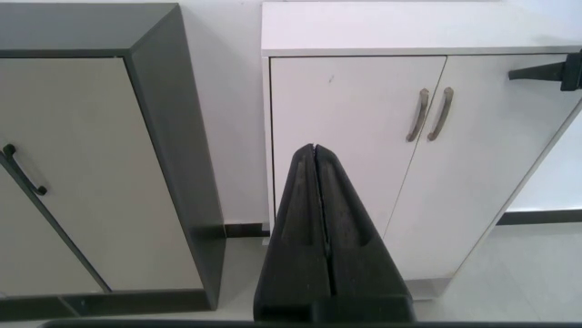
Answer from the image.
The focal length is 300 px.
* **the surface at (547, 189) depth:** 102.7 cm.
* **larger camera distance the surface at (86, 156) or the surface at (244, 150):** The surface at (244, 150).
* **measured depth of the surface at (554, 42):** 40.2 cm.
